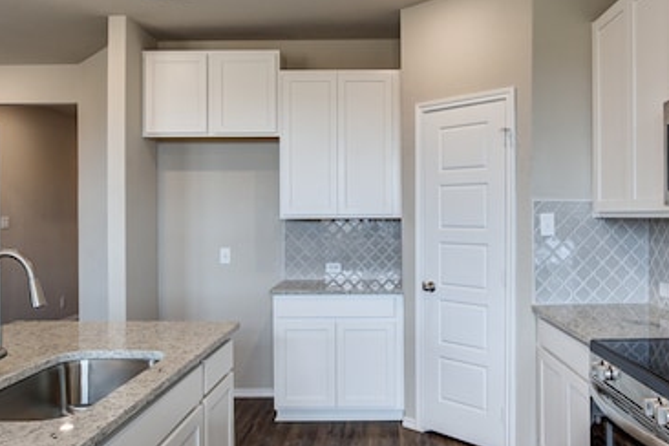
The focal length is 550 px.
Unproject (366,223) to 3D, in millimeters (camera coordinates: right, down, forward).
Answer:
(249, 2, 4100)

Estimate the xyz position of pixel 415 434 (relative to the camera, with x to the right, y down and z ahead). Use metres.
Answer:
(0.51, 1.29, 3.41)

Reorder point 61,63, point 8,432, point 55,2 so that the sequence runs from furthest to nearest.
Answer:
1. point 61,63
2. point 55,2
3. point 8,432

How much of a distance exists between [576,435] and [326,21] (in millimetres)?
2920

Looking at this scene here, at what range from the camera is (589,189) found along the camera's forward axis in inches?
112

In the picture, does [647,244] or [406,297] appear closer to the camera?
[647,244]

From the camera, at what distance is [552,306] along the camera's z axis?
2815 mm

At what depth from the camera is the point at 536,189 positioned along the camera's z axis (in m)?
2.84

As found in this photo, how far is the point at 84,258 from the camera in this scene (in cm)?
459

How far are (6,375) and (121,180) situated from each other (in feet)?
6.80

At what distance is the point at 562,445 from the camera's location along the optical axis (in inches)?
97.1

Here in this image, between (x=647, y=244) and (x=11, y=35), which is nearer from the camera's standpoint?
(x=647, y=244)

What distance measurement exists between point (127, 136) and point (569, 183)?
109 inches

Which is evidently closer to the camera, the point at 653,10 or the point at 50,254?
the point at 653,10

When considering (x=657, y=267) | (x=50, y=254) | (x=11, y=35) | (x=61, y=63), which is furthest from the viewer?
(x=50, y=254)

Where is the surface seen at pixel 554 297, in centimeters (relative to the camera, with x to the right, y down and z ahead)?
(117, 39, 285)

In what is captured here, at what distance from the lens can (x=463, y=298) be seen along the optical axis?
10.4ft

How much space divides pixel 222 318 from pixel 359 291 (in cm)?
125

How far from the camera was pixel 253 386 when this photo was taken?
4.28 metres

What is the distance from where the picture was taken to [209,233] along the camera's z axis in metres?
4.31

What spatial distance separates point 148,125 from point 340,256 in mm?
1639

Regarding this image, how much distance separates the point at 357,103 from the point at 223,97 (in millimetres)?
924

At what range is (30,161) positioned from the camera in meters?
6.55
